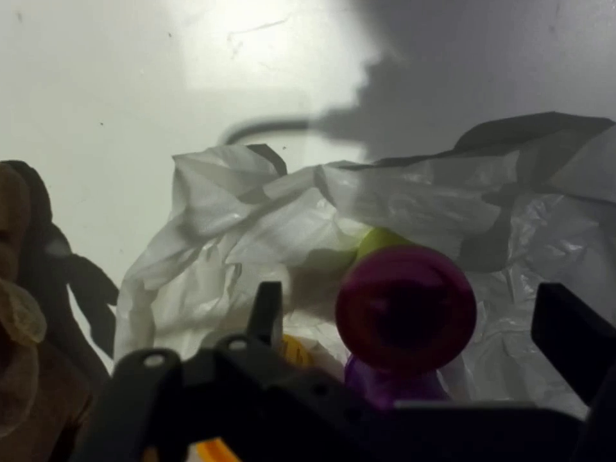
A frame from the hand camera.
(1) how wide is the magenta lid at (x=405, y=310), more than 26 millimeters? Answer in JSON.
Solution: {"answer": true}
